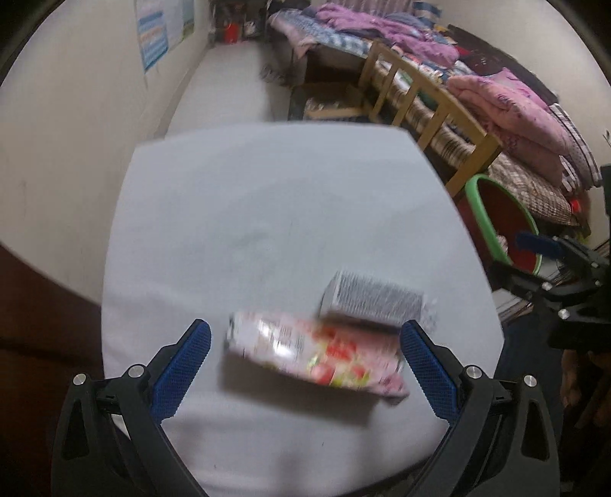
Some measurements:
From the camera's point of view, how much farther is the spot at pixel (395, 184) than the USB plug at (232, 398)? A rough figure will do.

Can't see any USB plug

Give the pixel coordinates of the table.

(266, 198)

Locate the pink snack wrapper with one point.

(317, 354)

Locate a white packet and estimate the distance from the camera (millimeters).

(373, 299), 201 mm

